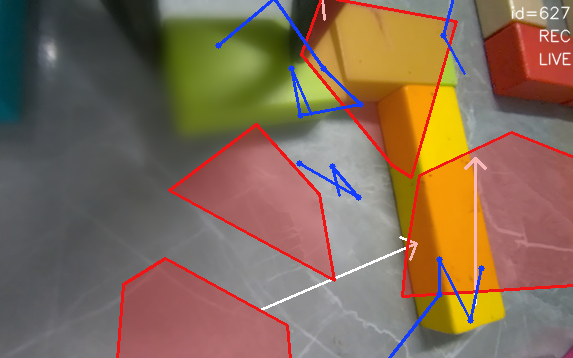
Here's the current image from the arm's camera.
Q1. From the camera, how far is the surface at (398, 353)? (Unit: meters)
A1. 0.107 m

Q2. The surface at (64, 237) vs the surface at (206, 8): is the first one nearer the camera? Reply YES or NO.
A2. YES

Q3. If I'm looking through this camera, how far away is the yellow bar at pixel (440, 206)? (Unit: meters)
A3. 0.115 m

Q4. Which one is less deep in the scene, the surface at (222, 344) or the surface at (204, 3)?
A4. The surface at (222, 344)

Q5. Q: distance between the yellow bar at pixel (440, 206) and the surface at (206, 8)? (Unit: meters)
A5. 0.108 m

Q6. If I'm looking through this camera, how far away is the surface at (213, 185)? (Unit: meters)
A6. 0.089 m

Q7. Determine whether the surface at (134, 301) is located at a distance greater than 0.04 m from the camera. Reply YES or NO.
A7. YES

